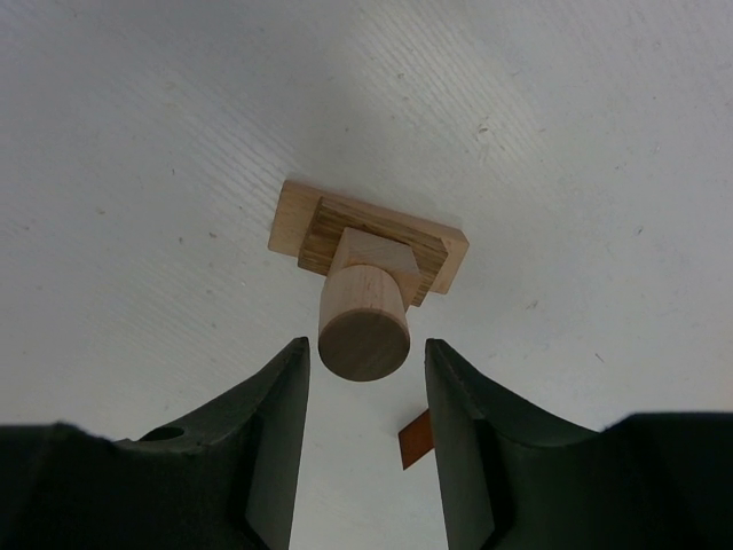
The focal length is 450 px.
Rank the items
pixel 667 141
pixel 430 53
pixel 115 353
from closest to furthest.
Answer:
pixel 430 53
pixel 667 141
pixel 115 353

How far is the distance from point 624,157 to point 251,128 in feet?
0.543

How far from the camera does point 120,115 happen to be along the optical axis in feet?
0.600

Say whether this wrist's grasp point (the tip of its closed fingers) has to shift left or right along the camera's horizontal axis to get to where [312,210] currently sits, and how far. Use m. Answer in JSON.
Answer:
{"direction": "left", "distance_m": 0.026}

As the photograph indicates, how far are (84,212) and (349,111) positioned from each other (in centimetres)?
12.9

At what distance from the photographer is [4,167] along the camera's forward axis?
0.191 meters

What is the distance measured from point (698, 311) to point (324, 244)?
209 millimetres

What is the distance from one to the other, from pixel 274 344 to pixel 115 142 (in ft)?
0.397

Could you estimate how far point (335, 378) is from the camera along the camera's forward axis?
25.6cm

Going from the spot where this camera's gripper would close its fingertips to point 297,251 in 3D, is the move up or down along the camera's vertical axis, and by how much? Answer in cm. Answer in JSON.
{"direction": "up", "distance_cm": 3.2}

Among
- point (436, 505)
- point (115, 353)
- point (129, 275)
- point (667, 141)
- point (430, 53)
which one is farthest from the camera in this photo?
point (436, 505)

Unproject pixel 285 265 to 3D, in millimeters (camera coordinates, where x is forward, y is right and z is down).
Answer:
(221, -44, -8)

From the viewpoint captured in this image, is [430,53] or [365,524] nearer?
[430,53]

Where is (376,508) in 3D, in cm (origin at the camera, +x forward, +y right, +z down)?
(31.7, 0.0, 16.0)

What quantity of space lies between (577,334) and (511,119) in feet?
0.414

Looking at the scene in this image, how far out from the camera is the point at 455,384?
9.9 cm

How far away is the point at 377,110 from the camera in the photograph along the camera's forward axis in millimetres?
187

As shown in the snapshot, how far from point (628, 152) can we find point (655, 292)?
0.082 metres

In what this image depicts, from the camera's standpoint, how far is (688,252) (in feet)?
0.744

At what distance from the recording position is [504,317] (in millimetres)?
241

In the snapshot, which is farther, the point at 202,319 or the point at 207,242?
the point at 202,319

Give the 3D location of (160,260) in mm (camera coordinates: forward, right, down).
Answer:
(216, -104, -10)

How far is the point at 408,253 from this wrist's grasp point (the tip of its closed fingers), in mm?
45

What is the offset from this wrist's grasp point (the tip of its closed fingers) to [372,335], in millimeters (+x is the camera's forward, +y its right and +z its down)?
(-12, 0, -2)

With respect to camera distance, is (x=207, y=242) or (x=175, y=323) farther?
(x=175, y=323)

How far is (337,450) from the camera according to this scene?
0.286 metres

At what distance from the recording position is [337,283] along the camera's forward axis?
152 millimetres
